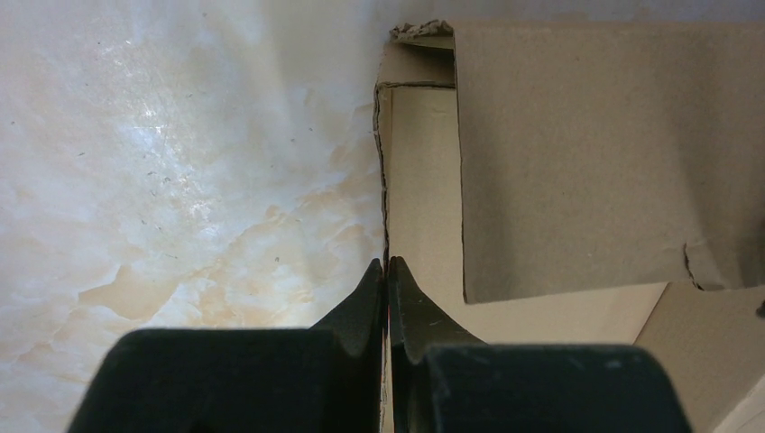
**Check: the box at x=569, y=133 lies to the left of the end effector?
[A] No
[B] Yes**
[A] No

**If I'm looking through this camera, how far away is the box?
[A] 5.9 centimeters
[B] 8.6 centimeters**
[B] 8.6 centimeters

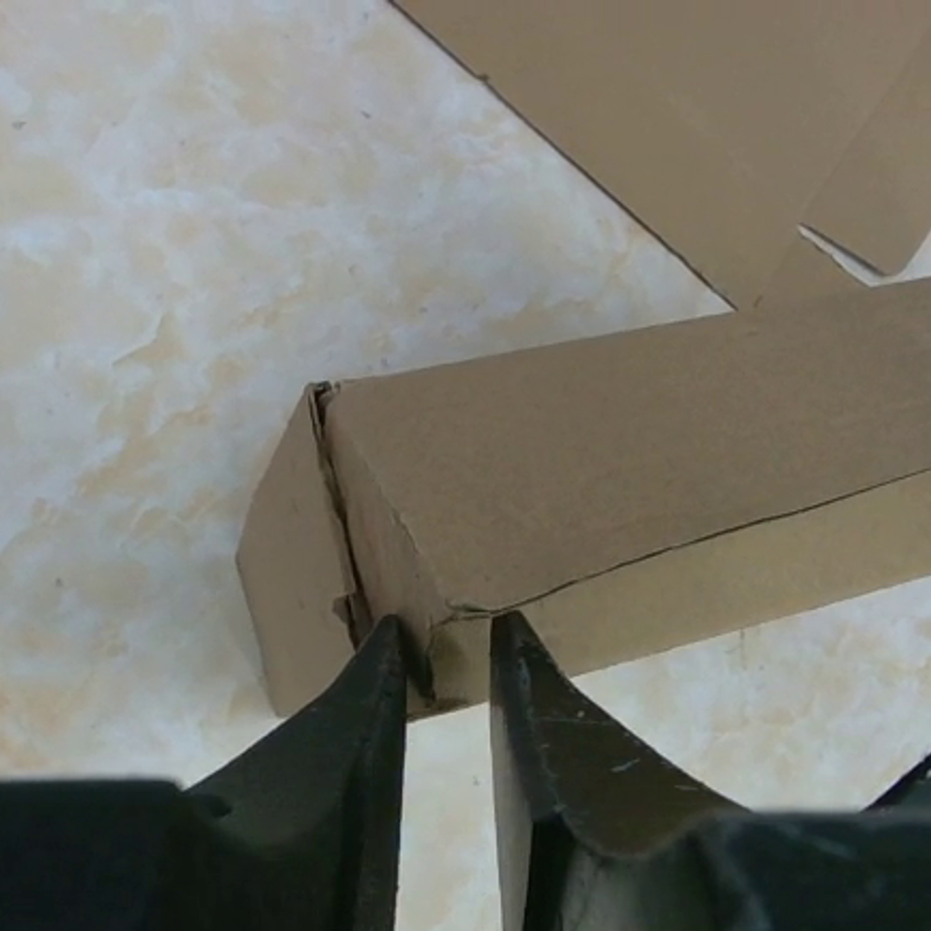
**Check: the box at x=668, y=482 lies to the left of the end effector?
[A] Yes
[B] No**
[B] No

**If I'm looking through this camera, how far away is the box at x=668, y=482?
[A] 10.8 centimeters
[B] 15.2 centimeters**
[B] 15.2 centimeters

